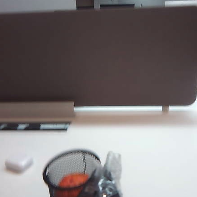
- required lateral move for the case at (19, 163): left
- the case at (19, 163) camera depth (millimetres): 465
